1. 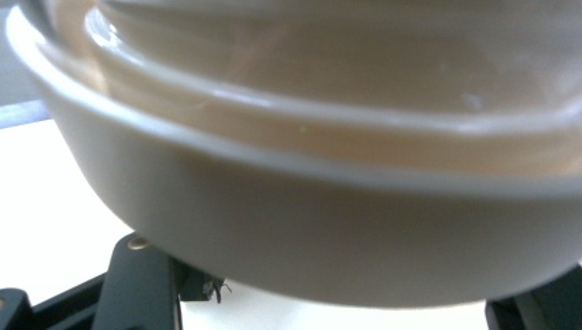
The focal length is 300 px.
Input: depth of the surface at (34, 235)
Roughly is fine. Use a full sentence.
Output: Along the camera's viewing axis, the surface at (34, 235) is 23 centimeters out.
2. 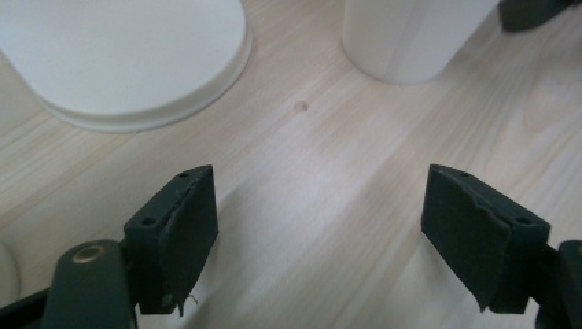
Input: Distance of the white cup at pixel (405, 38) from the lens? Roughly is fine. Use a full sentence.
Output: The white cup at pixel (405, 38) sits 12 centimeters from the camera.
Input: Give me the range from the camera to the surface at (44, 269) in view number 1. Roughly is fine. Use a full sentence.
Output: Relative to the camera, the surface at (44, 269) in view number 1 sits at a depth of 21 centimeters.
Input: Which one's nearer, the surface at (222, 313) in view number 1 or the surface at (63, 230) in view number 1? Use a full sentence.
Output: Of the surface at (63, 230) in view number 1 and the surface at (222, 313) in view number 1, the one nearer the lens is the surface at (222, 313) in view number 1.
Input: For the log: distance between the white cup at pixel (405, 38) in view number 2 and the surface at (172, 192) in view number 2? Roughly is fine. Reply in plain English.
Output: Straight-line distance, the white cup at pixel (405, 38) in view number 2 to the surface at (172, 192) in view number 2: 10 centimeters.
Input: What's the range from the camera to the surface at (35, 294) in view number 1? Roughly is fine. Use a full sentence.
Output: In camera coordinates, the surface at (35, 294) in view number 1 has a depth of 19 centimeters.
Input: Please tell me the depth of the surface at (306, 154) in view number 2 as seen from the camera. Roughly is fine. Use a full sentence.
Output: Measured from the camera, the surface at (306, 154) in view number 2 is 12 centimeters away.
